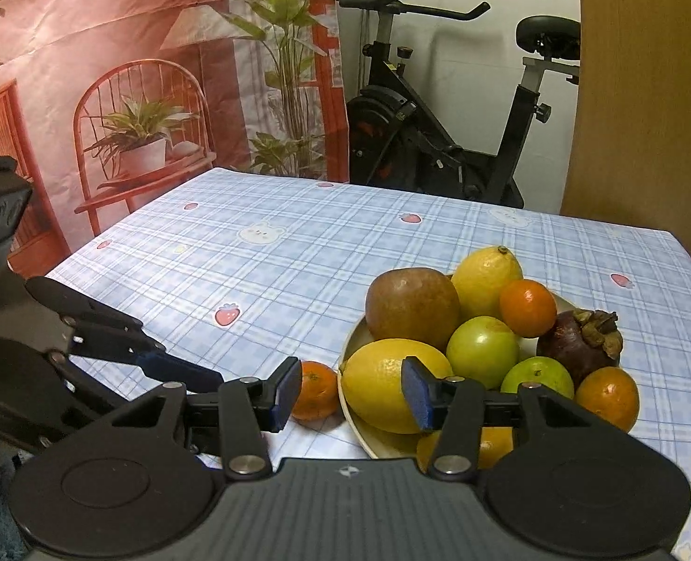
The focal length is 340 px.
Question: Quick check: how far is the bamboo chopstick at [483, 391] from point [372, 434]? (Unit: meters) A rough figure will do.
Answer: not in view

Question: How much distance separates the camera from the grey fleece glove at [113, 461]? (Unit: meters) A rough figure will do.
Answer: grey fleece glove not found

Question: How far from the camera would you say the big lemon at [385, 381] is? (Unit: meters) A rough figure will do.
Answer: ~0.17 meters

Question: What's nearer the camera in this picture, point [55, 291] or point [446, 387]?
Answer: point [446, 387]

